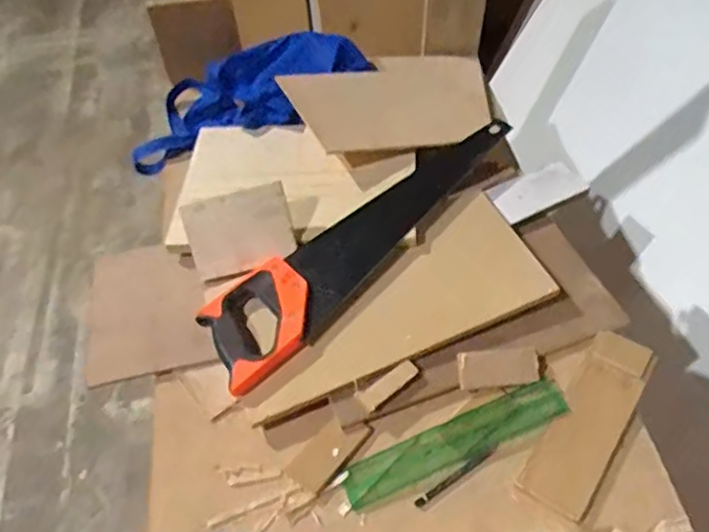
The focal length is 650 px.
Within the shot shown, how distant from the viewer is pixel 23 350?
6.265ft

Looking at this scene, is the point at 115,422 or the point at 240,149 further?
the point at 115,422

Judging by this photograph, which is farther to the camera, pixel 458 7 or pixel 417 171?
pixel 458 7

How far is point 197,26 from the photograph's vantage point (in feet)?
3.438

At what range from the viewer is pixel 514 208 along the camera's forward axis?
2.914 feet

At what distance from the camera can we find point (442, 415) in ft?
2.368

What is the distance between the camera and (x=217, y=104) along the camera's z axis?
1.037 meters

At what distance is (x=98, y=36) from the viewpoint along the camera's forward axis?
254.7cm

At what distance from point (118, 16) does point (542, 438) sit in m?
2.435

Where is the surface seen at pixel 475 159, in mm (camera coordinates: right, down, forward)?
(175, -152, 912)

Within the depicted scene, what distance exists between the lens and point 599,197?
4.277 ft

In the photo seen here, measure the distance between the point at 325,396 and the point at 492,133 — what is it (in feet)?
1.512

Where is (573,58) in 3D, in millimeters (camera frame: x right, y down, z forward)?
(498, -470, 1427)

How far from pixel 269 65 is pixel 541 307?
22.46 inches

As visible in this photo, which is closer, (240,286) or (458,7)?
(240,286)

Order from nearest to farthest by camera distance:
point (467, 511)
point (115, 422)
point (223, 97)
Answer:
point (467, 511)
point (223, 97)
point (115, 422)

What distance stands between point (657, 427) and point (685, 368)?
0.112 metres

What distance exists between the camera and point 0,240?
2.254 metres

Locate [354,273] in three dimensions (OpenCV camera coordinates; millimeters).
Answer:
(2, 9, 805)

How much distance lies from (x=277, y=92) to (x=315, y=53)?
11.2 cm

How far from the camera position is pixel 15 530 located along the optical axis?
5.170 ft

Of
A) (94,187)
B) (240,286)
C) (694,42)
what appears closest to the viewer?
(240,286)

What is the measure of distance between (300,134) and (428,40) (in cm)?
32.8
